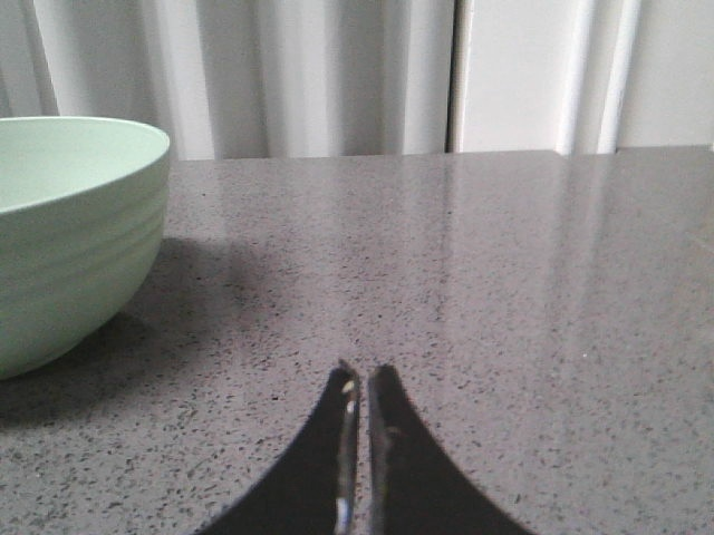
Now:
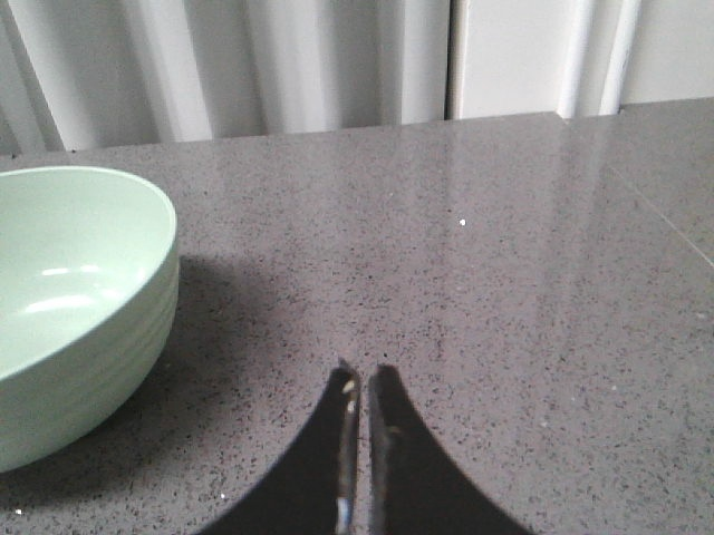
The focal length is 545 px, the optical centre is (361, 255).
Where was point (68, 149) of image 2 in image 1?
hidden
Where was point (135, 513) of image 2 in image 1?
[89, 439]
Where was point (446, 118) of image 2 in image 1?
[447, 151]
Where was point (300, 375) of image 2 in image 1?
[288, 329]
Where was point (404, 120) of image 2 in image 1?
[405, 151]
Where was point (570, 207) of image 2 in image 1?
[572, 214]
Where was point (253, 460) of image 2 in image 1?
[229, 397]
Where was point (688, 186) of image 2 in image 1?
[690, 202]
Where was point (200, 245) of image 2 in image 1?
[193, 231]
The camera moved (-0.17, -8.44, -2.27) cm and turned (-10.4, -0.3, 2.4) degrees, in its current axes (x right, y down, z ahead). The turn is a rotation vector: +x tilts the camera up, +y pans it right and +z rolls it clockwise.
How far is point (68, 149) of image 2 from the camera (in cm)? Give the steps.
Same point in image 1: hidden, so can't triangulate
Depth ≈ 62.3 cm
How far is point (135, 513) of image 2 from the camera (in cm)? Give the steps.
Same point in image 1: (89, 439)
Lens distortion: small
Without the rotation = (89, 439) rotated by (10.4, 0.3, -2.4) degrees = (110, 344)
Disparity in y = 344 - 513 = -169 px
Pixels from centre = 344 - 255 = 89 px
Depth = (focal length * move down - pixels from centre * move ahead) / disparity = (545 * (-8.44) - 89 * (-2.27)) / (-169) = (-4599.8 - (-202.03)) / (-169) = -4397.77 / (-169) = 26.0 cm
